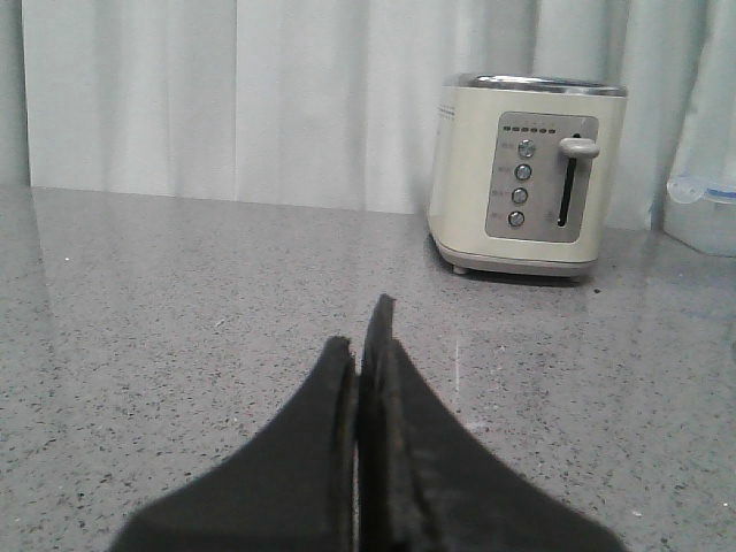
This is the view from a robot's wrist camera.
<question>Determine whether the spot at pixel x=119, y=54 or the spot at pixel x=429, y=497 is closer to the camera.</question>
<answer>the spot at pixel x=429, y=497</answer>
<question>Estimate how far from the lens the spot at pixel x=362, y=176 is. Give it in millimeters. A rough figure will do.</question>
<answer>around 764 mm</answer>
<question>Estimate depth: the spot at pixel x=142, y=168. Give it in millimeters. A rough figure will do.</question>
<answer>around 770 mm</answer>
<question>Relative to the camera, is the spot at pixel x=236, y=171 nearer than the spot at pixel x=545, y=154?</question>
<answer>nope</answer>
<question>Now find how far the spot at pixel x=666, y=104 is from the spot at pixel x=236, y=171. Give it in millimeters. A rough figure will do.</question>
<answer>around 565 mm</answer>
